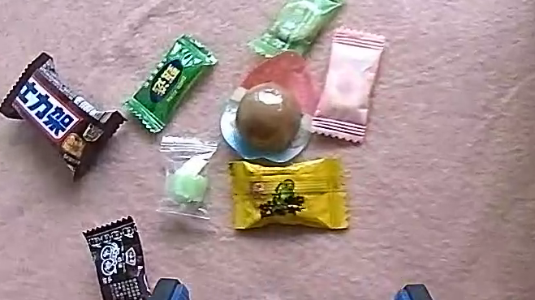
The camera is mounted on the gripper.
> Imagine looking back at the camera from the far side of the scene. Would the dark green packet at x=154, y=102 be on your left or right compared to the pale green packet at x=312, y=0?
right
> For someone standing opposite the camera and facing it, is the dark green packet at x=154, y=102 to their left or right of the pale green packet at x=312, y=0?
right
